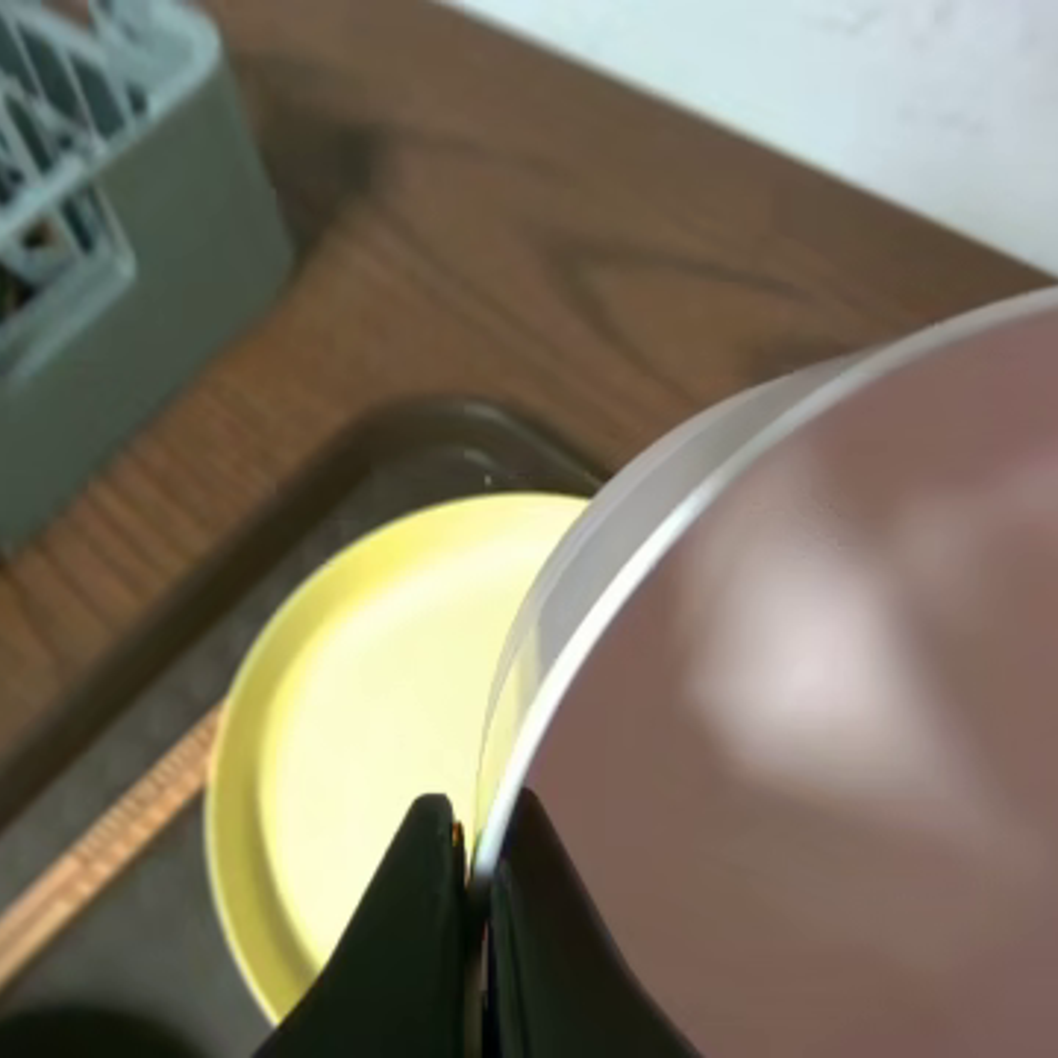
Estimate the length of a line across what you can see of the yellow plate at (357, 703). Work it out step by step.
Actual size ≈ 15.3 cm
Edge pixels: (258, 997), (441, 507)
Apparent size = sqrt((441 - 258)^2 + (997 - 507)^2) = 523 px
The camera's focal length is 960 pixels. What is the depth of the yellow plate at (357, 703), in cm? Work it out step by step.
Distance from the camera = focal length * actual size / apparent size = 960 * 15.3 / 523 = 28.1 cm
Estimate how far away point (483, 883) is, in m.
0.077
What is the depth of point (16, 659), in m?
0.317
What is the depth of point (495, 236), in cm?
39.6
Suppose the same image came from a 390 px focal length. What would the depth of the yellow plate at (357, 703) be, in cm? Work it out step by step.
Distance from the camera = focal length * actual size / apparent size = 390 * 15.3 / 523 = 11.4 cm
